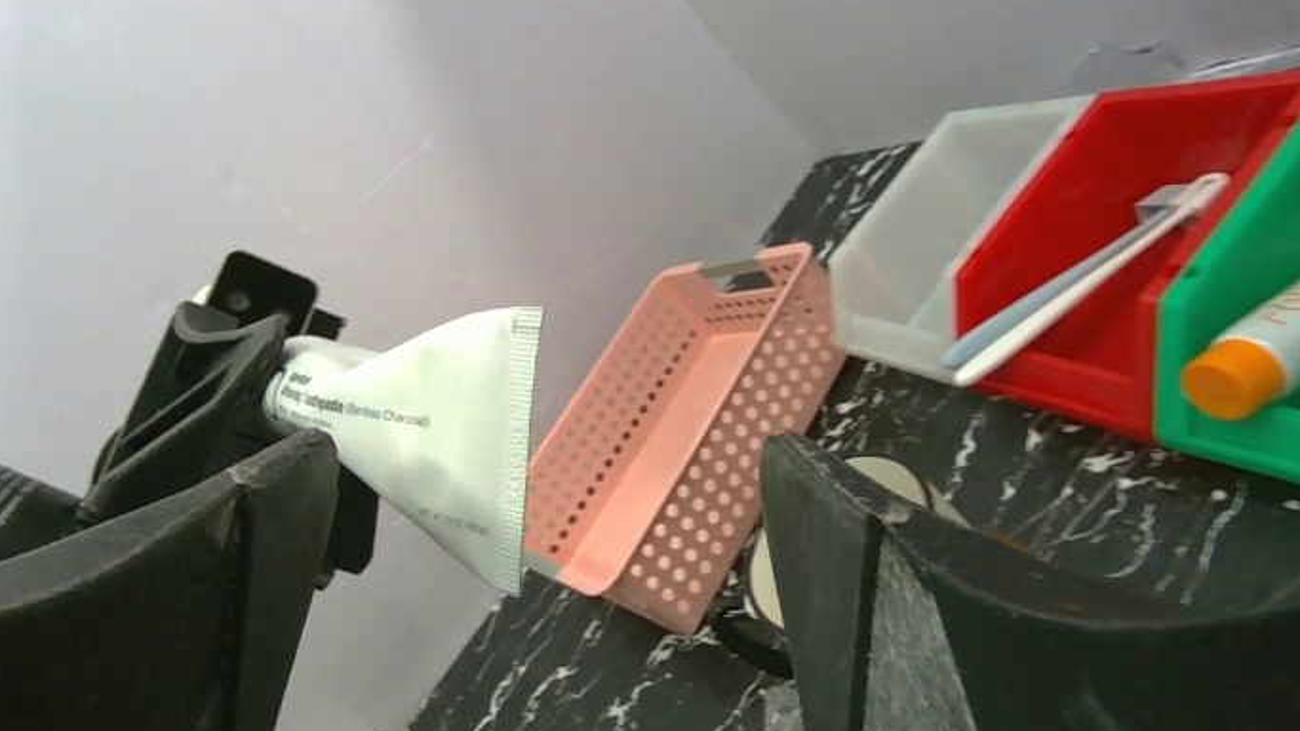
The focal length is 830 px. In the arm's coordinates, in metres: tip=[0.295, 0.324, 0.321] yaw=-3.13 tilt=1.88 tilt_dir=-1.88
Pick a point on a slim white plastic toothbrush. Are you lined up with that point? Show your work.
Slim white plastic toothbrush: pixel (1047, 305)
Where the gripper would land if lowered straight down: (544, 450)
Error right in the picture ≈ 0.125 m
Error up in the picture ≈ 0.281 m
Picture right, in the arm's axes = (cos(yaw), sin(yaw)) = (cos(-3.13), sin(-3.13)) = (-1.000, -0.012)
Picture up, in the arm's axes = (-sin(yaw), cos(yaw)) = (0.012, -1.000)
Move = error right · picture right + error up · picture up = 0.125 · (-1.000, -0.012) + 0.281 · (0.012, -1.000) = (-0.122, -0.283) m
New position = tip + move = (0.295, 0.324) + (-0.122, -0.283) = (0.173, 0.041) m
Distance to move = √((-0.122)² + (-0.283)²) = 0.308 m
Lined up (within 0.02 m)? 0.308 ≥ 0.02, so no
